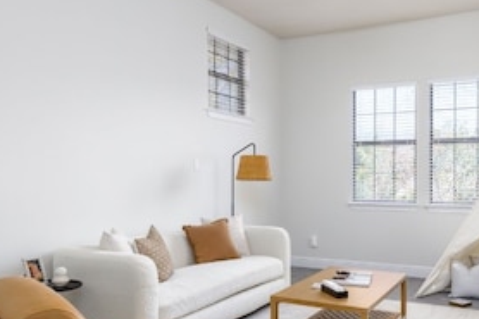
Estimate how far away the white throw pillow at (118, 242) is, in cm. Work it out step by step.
Edge pixels: (98, 244), (134, 249)
Real span ≈ 25.1 cm
Apparent span = √((134 - 98)² + (249 - 244)²) = 36 px
Focal length ≈ 500 px
Distance = focal length × real span / apparent span = 500 × 25.1 / 36 = 348.6 cm
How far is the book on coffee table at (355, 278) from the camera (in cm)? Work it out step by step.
Edge pixels: (334, 278), (372, 279)
Real span ≈ 26.8 cm
Apparent span = √((372 - 334)² + (279 - 278)²) = 38 px
Distance = focal length × real span / apparent span = 500 × 26.8 / 38 = 352.6 cm
